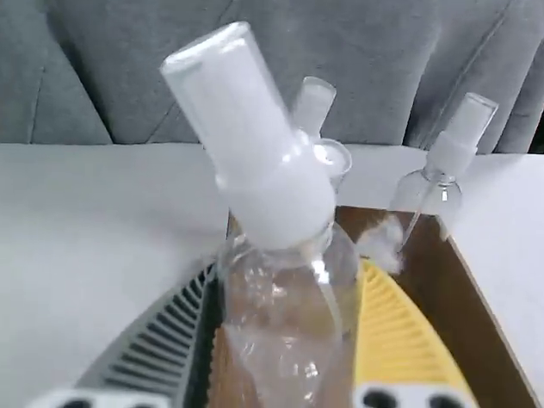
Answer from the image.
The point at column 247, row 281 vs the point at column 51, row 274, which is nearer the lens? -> The point at column 247, row 281, it seems.
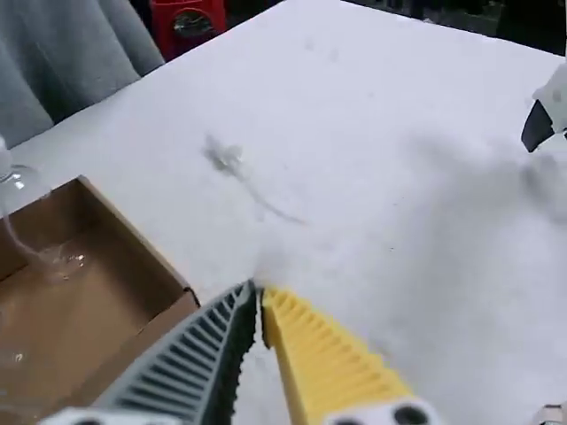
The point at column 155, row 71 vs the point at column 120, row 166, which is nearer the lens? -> The point at column 120, row 166, it seems.
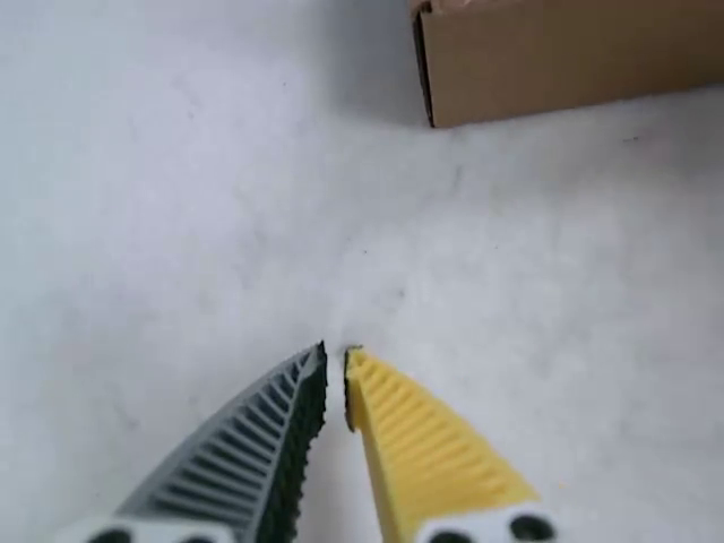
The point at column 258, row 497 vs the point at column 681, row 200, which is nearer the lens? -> The point at column 258, row 497, it seems.
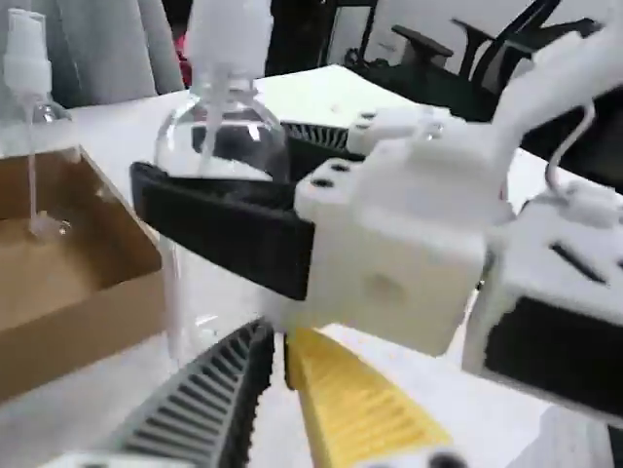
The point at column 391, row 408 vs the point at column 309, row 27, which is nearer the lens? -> The point at column 391, row 408, it seems.
